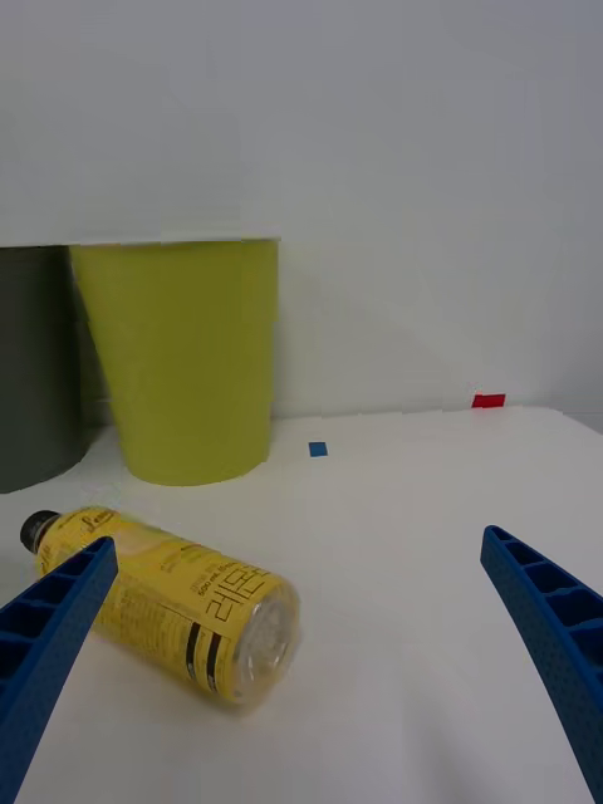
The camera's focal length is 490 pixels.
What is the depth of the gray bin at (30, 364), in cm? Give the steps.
Actual span: about 22.5 cm
Edges: (42, 248), (42, 480)
Span in pixels = 480 - 248 = 232 px
Distance from the camera = focal length * actual span / span in pixels = 490 * 22.5 / 232 = 47.5 cm
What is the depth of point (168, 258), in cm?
38.8
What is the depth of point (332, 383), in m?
0.644
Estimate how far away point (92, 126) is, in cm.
50.9
